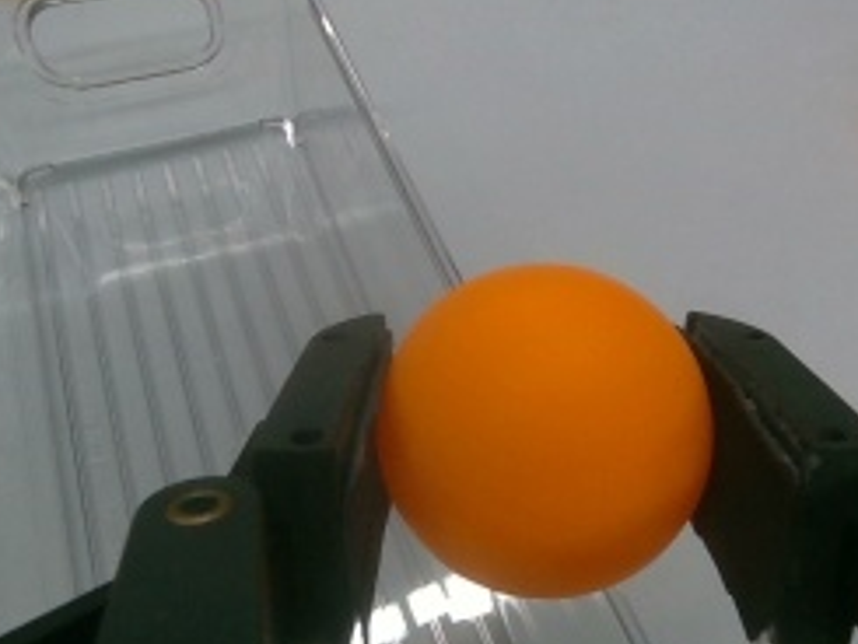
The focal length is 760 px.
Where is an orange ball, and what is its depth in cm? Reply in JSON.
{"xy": [548, 425], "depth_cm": 7.1}
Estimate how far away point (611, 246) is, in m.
0.254
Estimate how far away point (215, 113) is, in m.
0.270
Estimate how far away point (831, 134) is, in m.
0.294
